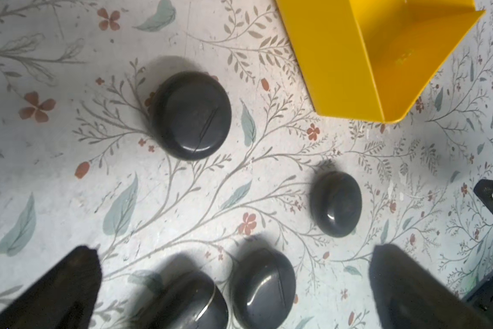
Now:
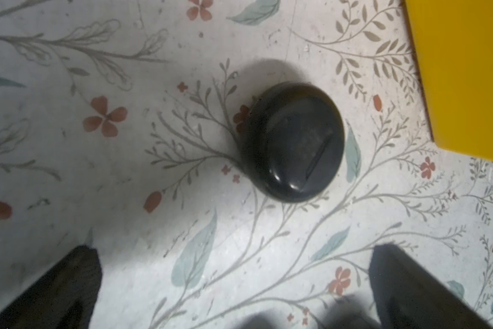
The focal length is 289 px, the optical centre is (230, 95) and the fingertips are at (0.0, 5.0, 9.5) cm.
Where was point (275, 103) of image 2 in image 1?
[172, 87]
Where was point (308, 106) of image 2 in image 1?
[198, 87]
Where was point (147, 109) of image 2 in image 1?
[72, 99]
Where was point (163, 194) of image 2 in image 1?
[90, 163]
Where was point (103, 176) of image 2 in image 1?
[39, 152]
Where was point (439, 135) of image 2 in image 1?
[317, 105]
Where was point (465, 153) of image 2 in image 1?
[340, 117]
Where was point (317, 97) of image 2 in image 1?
[205, 80]
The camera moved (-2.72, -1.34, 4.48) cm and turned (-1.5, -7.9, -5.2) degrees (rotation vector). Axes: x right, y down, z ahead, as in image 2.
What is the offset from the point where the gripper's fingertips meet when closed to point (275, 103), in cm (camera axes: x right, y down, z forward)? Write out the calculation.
Same point in image 1: (172, 87)
Lens distortion: small
Corrected for the turn = (172, 87) rotated by (1.5, 7.9, 5.2) degrees = (214, 76)
Parallax in x = 214 - 275 = -61 px
Pixels from centre = 214 - 230 = -16 px
Depth = (focal length * move right - pixels from centre * move ahead) / parallax = (289 * (-2.72) - (-16) * 4.48) / (-61) = (-786.08 - (-71.68)) / (-61) = -714.4 / (-61) = 11.7 cm
Right of the camera = (x - centre x) * depth / focal length = (275 - 230) * 11.7 / 289 = 1.8 cm
Down from the camera = (y - centre y) * depth / focal length = (103 - 95) * 11.7 / 289 = 0.3 cm
From the fingertips = (right, down, depth) - fingertips = (1.8, 0.3, 11.7) - (0.0, 5.0, 9.5) = (1.8, -4.7, 2.2) cm
Between the fingers? no
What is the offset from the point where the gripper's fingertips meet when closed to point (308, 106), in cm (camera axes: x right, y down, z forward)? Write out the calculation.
Same point in image 1: (198, 87)
Lens distortion: small
Corrected for the turn = (198, 87) rotated by (1.5, 7.9, 5.2) degrees = (239, 78)
Parallax in x = 239 - 308 = -69 px
Pixels from centre = 239 - 230 = 9 px
Depth = (focal length * move right - pixels from centre * move ahead) / parallax = (289 * (-2.72) - 9 * 4.48) / (-69) = (-786.08 - 40.32) / (-69) = -826.4 / (-69) = 12.0 cm
Right of the camera = (x - centre x) * depth / focal length = (308 - 230) * 12.0 / 289 = 3.2 cm
Down from the camera = (y - centre y) * depth / focal length = (106 - 95) * 12.0 / 289 = 0.5 cm
From the fingertips = (right, down, depth) - fingertips = (3.2, 0.5, 12.0) - (0.0, 5.0, 9.5) = (3.2, -4.5, 2.5) cm
Between the fingers? no
